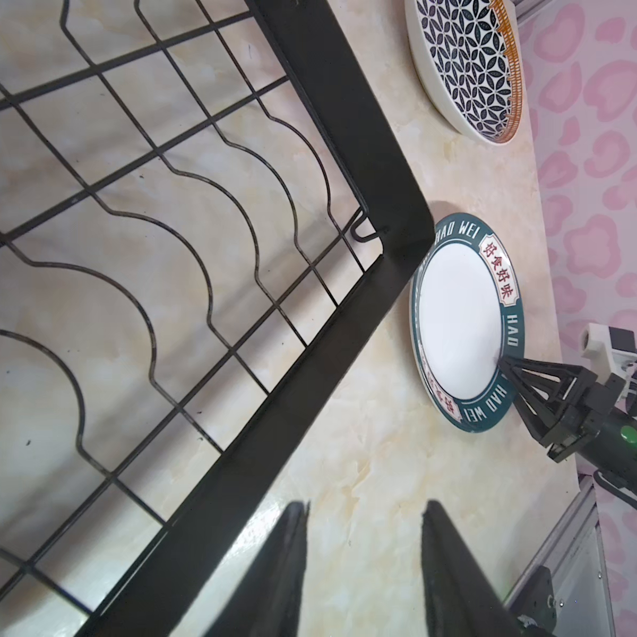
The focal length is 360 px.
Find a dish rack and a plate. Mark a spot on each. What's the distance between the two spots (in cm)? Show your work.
Dish rack: at (143, 604), depth ≈ 12.6 cm
Plate: at (465, 290), depth ≈ 37.7 cm
Gap in the image plane ≈ 22.3 cm
Depth gap = 37.7 - 12.6 = 25.1 cm
Distance = √(gap in the image plane² + depth gap²) = √(22.3² + 25.1²) = 33.6 cm
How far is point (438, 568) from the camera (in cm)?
7.3
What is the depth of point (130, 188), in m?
0.171
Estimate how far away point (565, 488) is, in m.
0.523
